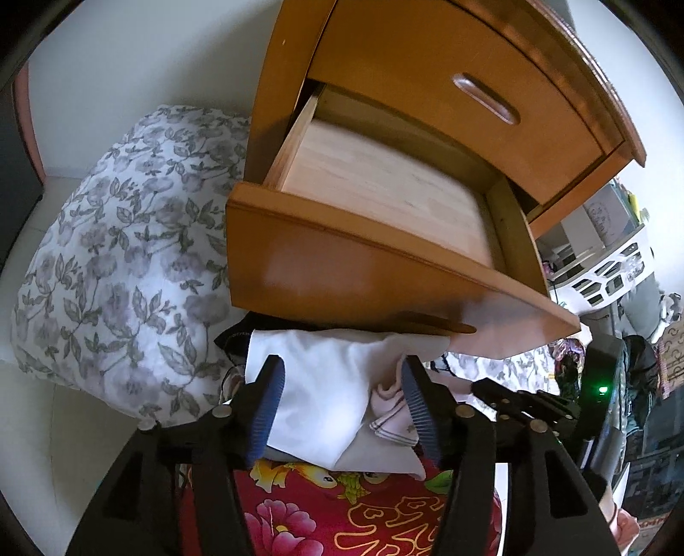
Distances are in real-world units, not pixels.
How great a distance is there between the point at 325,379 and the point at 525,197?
1.377ft

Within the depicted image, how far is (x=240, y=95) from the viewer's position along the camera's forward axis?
0.504m

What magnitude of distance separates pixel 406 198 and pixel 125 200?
49.5 centimetres

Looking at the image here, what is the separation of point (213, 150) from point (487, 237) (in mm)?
564

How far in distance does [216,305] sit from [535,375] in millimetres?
750

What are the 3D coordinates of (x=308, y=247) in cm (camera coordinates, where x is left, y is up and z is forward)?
(1.8, 2.6, 14.7)

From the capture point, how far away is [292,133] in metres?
0.202

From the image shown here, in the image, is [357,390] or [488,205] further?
[488,205]

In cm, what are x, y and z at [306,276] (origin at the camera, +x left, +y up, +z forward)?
(2.3, 1.1, 17.6)

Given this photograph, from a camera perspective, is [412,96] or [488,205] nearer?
[412,96]

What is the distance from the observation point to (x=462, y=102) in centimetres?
20.6

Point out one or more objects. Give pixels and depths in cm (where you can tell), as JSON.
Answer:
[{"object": "red flowered cloth", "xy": [316, 518], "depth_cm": 14.9}, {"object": "white slotted basket", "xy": [607, 274]}]

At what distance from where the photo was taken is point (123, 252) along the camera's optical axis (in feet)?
1.033

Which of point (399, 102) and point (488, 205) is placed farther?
point (488, 205)

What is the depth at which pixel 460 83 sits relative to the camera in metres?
0.185

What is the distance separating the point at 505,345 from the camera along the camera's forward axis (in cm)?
27.5

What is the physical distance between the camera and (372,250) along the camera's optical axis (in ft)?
0.470

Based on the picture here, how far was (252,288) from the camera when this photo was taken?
0.657 ft
